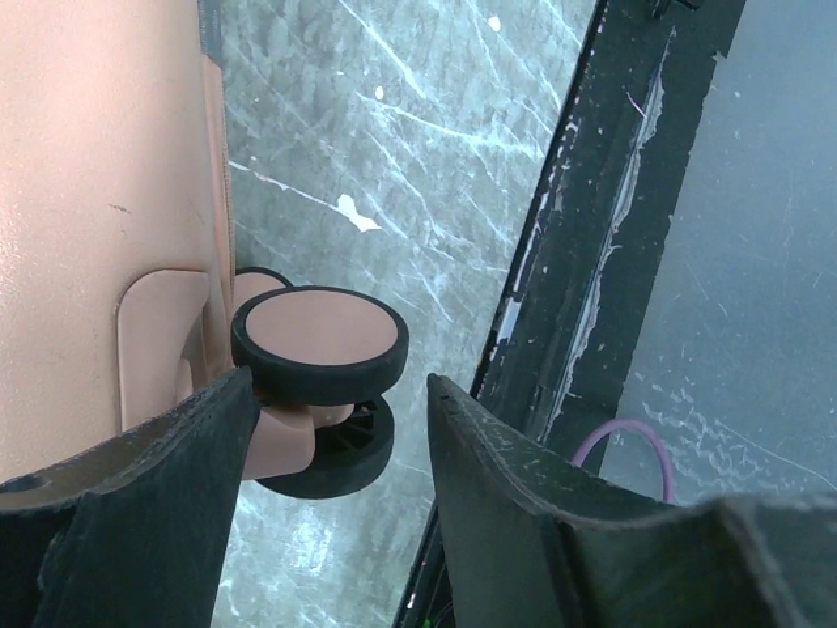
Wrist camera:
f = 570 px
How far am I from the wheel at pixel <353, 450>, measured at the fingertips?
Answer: approximately 38mm
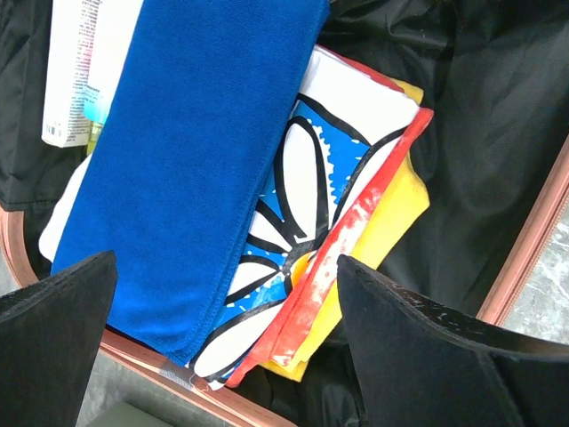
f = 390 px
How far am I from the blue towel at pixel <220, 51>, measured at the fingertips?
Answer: approximately 183mm
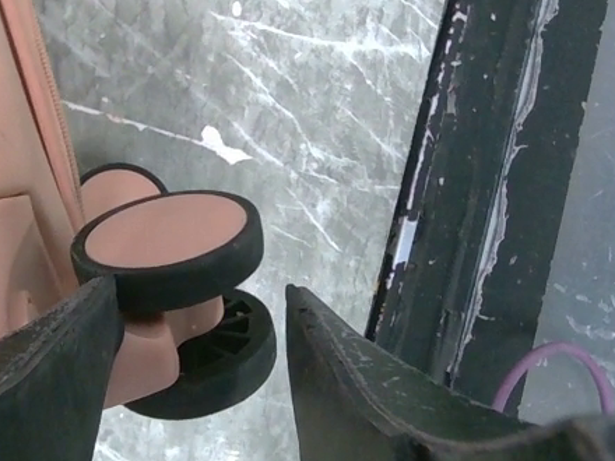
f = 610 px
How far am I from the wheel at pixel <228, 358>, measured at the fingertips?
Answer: approximately 33mm
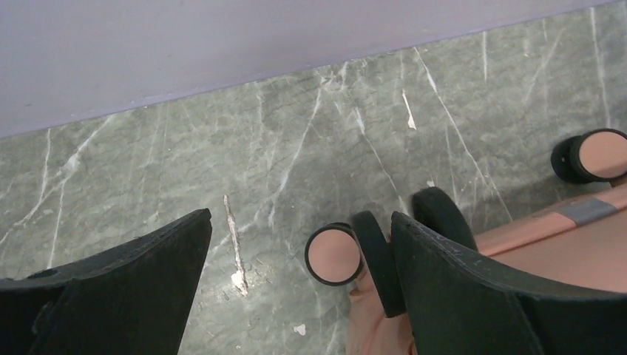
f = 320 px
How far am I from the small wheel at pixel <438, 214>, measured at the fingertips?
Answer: approximately 64mm
